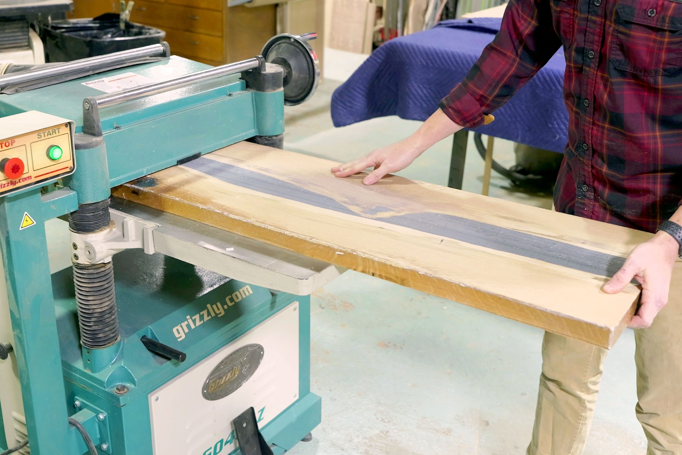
<question>For my depth test, please say which of the planer handwheel and the live edge slab is the farther object.
Options: the planer handwheel | the live edge slab</question>
<answer>the planer handwheel</answer>
<question>Which of the blue moving blanket or the point at <200, 369> is the shorter distance from the camera?
Options: the blue moving blanket | the point at <200, 369></question>
<answer>the point at <200, 369></answer>
<question>please estimate depth for the black plastic bin
Options: 5.0 ft | 7.3 ft | 15.7 ft | 10.7 ft</question>
<answer>15.7 ft</answer>
<question>what is distance of the point at <220, 364> to the camera
Options: 4.3 ft | 16.1 ft | 31.3 ft | 8.3 ft</question>
<answer>8.3 ft</answer>
<question>For this image, determine the depth of the point at <640, 308>.
Options: 3.3 ft | 4.6 ft | 6.5 ft | 9.1 ft</question>
<answer>6.5 ft</answer>
<question>how far the black plastic bin near <95, 37> from the blue moving blanket near <440, 71>
Options: 2.8 ft | 1.4 ft | 5.8 ft</question>
<answer>5.8 ft</answer>
<question>Guess how far the point at <644, 149> is from the lens.
Options: 12.2 ft | 4.3 ft | 7.3 ft</question>
<answer>7.3 ft</answer>
